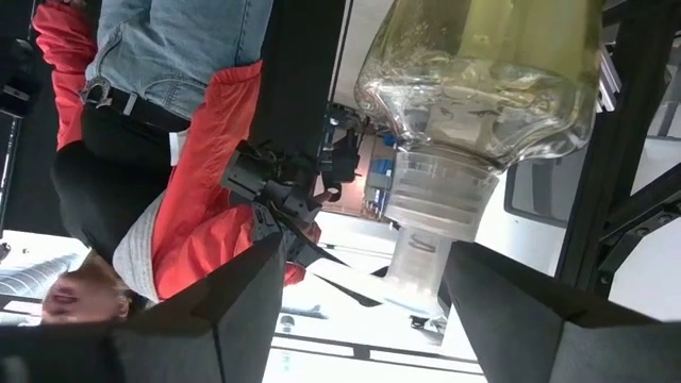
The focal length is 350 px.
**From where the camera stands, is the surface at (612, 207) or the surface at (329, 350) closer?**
The surface at (612, 207).

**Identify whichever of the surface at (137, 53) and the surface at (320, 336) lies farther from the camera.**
It would be the surface at (320, 336).

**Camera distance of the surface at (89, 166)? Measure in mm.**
It's roughly 555 millimeters from the lens.

